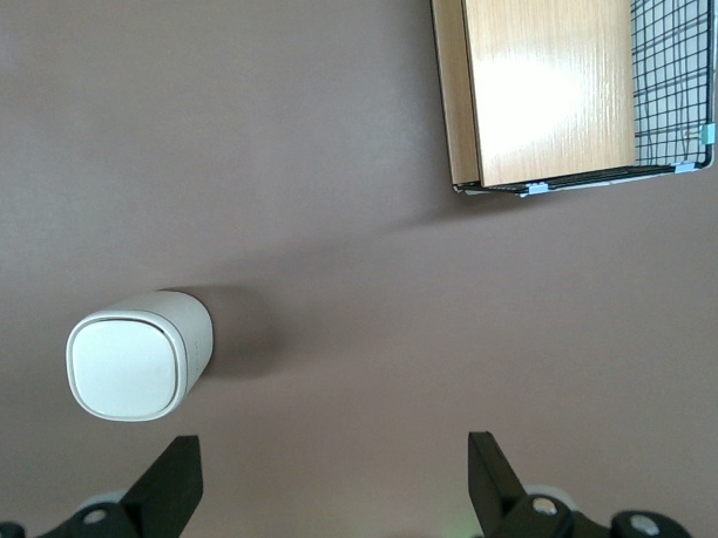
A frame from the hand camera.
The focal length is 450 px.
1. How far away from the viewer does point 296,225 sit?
61 cm
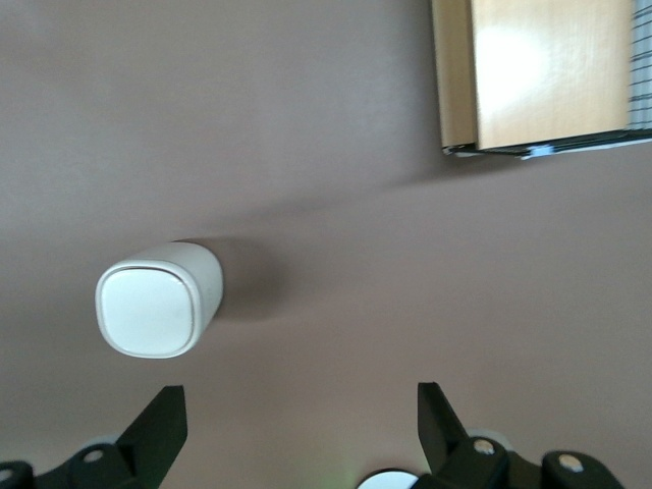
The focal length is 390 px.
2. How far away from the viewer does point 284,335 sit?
64 cm
